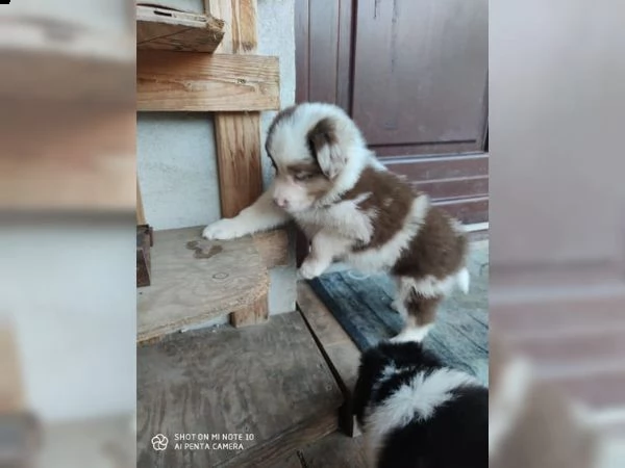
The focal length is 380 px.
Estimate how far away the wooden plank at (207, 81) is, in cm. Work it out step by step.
Edge pixels: (136, 80), (279, 82)
True size ≈ 18.9 cm
Size in pixels = √((279 - 136)² + (82 - 80)²) = 143 px
Depth = focal length · true size / size in pixels = 380 · 18.9 / 143 = 50.2 cm
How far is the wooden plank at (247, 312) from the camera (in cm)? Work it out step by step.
Edge pixels: (230, 324), (268, 303)
True size ≈ 7.4 cm
Size in pixels = √((268 - 230)² + (324 - 303)²) = 43 px
Depth = focal length · true size / size in pixels = 380 · 7.4 / 43 = 65.4 cm
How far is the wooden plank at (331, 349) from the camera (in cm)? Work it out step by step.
Edge pixels: (297, 283), (359, 434)
True size ≈ 27.6 cm
Size in pixels = √((359 - 297)² + (434 - 283)²) = 163 px
Depth = focal length · true size / size in pixels = 380 · 27.6 / 163 = 64.3 cm
